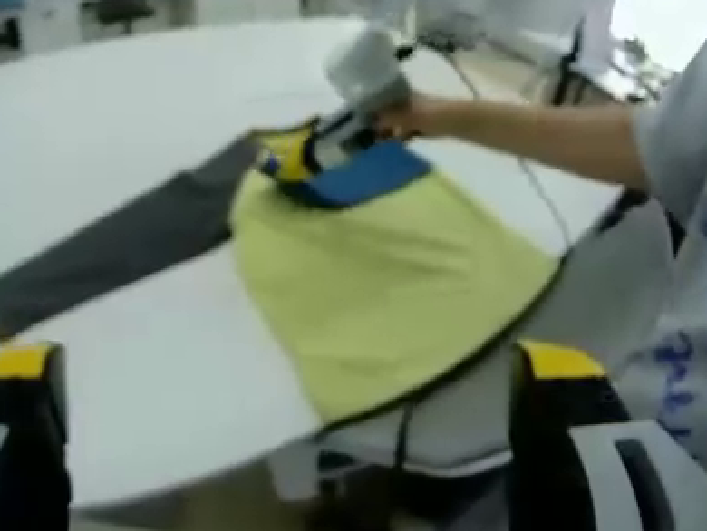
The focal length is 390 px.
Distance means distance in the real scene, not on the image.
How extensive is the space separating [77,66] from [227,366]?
890 mm

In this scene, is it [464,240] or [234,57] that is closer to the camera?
[464,240]

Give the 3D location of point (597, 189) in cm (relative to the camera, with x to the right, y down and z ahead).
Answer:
(51.2, -12.3, 67.5)

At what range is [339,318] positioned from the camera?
1.243 ft

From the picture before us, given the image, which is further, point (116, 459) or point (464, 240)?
point (464, 240)

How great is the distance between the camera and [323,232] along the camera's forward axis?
0.452 metres

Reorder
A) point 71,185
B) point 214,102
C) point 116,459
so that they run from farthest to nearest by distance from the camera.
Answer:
point 214,102 → point 71,185 → point 116,459

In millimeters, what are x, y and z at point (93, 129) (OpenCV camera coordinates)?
(-439, -217, 517)

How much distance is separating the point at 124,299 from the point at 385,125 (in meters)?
0.312

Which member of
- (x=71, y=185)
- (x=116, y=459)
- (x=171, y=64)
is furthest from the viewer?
(x=171, y=64)

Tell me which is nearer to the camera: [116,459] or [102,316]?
[116,459]

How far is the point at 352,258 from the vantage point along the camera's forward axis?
1.428 ft

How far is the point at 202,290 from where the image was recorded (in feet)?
1.212

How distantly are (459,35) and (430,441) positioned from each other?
12.502 ft

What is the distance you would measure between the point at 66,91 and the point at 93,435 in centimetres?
73.6

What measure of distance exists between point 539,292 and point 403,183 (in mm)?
248

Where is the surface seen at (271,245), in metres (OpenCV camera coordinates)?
(-0.091, -0.022, 0.423)

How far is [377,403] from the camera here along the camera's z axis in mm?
324

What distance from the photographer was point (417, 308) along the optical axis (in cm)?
40.5

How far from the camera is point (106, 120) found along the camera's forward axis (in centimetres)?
54.0

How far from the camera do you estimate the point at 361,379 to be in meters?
0.336

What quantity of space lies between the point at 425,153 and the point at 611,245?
351mm

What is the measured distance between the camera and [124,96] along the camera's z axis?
2.002ft
